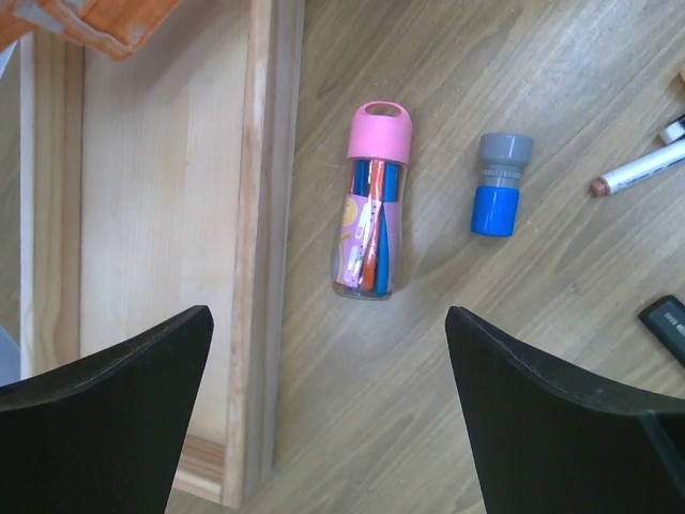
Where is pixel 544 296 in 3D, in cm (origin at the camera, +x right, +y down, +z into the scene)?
(13.7, 2.3, 28.6)

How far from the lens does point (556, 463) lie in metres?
0.073

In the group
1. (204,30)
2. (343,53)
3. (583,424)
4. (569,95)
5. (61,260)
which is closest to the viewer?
(583,424)

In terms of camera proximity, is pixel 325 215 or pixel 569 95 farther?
pixel 325 215

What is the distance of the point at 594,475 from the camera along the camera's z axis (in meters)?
0.063

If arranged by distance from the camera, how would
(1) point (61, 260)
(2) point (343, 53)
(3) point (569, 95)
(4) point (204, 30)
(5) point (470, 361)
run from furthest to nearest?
(1) point (61, 260) > (4) point (204, 30) > (2) point (343, 53) > (3) point (569, 95) > (5) point (470, 361)

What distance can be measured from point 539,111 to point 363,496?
321 mm

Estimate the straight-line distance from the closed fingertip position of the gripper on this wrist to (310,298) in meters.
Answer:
0.194

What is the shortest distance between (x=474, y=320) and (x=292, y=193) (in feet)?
0.791

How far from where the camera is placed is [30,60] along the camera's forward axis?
349 mm

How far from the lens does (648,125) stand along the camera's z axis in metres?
0.259

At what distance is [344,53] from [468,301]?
20.8 cm

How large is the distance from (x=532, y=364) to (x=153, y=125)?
0.382 m

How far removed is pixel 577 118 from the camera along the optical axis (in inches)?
10.68

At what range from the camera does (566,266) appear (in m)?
0.280

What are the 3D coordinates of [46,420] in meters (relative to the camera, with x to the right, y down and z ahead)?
(-0.050, 0.026, 0.069)

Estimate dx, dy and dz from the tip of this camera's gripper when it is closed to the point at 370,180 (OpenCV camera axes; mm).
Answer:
(23, -73, 129)

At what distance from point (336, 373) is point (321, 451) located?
0.232 ft

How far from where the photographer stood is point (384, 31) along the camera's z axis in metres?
0.306

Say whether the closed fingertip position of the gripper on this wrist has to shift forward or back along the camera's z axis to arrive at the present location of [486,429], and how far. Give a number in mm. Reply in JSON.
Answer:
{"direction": "back", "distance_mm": 40}

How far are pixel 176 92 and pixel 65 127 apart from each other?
111 millimetres

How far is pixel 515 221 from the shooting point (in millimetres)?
272

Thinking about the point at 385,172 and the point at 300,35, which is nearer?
the point at 385,172

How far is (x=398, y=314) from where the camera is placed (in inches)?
12.60

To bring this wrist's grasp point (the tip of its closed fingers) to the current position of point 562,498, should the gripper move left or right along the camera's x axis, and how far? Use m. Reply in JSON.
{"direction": "right", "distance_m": 0.044}

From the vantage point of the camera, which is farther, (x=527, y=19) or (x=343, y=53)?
(x=343, y=53)

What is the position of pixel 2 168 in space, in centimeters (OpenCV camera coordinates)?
(-36.8, -10.0, 44.5)
